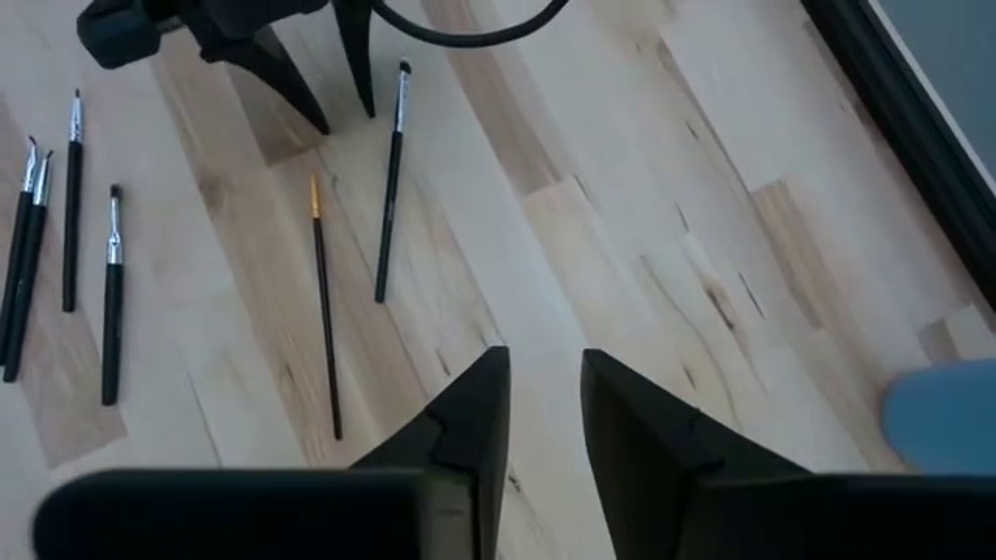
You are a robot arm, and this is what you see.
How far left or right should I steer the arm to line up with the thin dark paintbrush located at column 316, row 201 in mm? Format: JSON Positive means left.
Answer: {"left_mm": 122}
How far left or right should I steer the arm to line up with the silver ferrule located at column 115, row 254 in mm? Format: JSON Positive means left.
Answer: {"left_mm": 240}
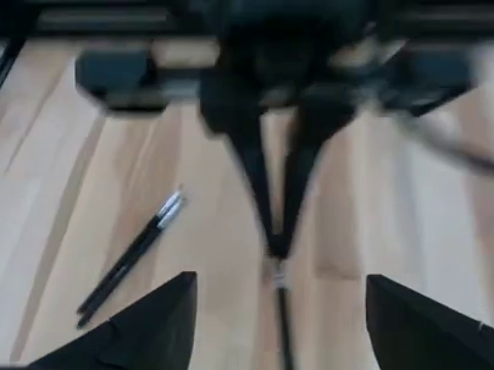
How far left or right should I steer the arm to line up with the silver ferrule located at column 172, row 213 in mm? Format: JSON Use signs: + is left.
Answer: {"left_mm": 75}
